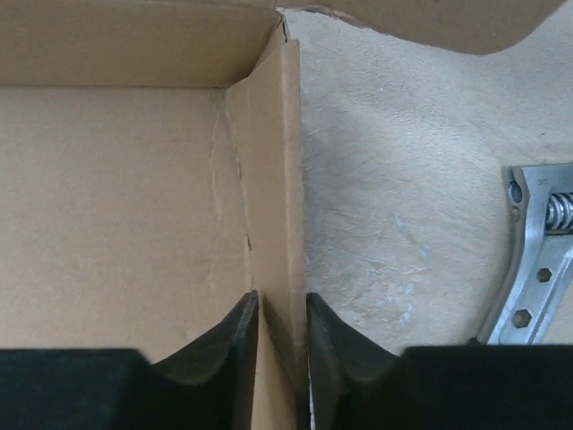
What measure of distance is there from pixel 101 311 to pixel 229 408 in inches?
4.23

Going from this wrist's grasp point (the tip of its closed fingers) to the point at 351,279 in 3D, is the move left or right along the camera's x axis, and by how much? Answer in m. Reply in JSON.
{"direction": "right", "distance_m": 0.030}

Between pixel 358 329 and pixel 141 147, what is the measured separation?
4.79 inches

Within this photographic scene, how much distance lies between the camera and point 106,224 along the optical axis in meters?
0.162

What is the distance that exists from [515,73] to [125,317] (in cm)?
19.4

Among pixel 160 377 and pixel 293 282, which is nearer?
pixel 160 377

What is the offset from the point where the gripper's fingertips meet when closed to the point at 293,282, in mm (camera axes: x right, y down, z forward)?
(3, -8, -33)

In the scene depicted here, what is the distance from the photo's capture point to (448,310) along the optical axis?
173 millimetres

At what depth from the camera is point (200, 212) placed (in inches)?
6.41

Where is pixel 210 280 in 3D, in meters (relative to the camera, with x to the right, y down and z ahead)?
(-0.032, 0.028, 0.166)

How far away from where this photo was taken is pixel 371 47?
0.159 m

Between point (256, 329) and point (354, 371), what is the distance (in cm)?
6.7

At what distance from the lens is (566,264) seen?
16.0cm

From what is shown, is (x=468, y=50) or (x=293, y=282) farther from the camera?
(x=468, y=50)

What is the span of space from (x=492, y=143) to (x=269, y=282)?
0.367 feet

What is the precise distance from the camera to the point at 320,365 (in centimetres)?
9.9

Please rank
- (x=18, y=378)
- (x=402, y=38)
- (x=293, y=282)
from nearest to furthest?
1. (x=18, y=378)
2. (x=293, y=282)
3. (x=402, y=38)

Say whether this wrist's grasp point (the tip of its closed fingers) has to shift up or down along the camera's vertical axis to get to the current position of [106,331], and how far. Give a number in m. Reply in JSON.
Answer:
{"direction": "down", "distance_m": 0.022}

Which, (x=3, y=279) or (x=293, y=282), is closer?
(x=293, y=282)

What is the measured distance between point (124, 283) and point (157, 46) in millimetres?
96

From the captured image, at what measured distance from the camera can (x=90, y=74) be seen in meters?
0.143

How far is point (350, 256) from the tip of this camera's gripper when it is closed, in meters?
0.038

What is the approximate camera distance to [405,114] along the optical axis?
0.163m

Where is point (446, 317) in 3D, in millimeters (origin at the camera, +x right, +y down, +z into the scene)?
(72, 46, 174)

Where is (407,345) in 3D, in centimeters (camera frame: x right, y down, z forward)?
(5.5, 5.9, 17.5)

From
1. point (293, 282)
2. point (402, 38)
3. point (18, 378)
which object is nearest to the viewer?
point (18, 378)

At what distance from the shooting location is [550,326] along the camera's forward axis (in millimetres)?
173
